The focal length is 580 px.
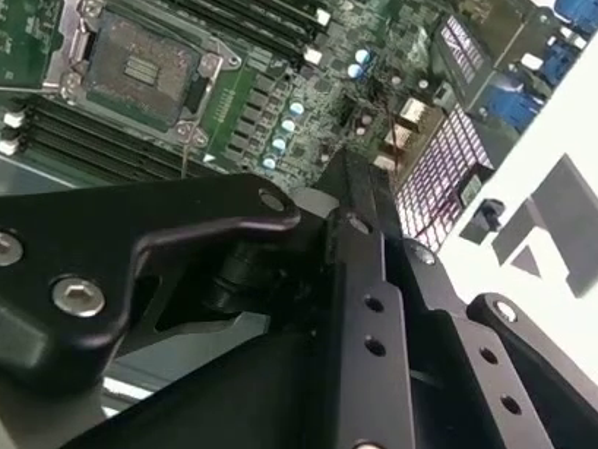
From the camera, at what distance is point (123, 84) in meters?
0.347

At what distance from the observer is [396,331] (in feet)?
0.292

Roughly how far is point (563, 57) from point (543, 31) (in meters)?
0.013

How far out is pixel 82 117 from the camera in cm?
36.2

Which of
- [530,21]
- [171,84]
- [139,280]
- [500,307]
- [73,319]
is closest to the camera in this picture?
[73,319]

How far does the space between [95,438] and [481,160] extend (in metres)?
0.216

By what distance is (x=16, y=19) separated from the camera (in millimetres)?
333

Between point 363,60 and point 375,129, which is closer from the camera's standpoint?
point 363,60

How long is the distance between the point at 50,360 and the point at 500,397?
60mm

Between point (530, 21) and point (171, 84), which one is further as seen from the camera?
point (171, 84)

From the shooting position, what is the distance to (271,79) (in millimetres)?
339

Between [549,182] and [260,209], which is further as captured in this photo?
[549,182]

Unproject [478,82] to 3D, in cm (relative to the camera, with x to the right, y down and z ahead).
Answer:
(7.3, -5.7, 23.1)

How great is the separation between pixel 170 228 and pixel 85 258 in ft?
0.053

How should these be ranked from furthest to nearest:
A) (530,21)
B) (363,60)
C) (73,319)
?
(363,60), (530,21), (73,319)

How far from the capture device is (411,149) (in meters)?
0.338

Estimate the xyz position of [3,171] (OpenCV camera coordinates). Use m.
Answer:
(-0.185, -0.033, 0.365)

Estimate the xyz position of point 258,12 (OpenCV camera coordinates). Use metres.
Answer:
(-0.023, -0.118, 0.321)

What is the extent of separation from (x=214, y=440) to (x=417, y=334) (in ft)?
0.162

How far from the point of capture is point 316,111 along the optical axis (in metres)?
0.353

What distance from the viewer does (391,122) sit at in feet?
1.118

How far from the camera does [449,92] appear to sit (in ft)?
1.018

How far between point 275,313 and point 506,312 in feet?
0.152
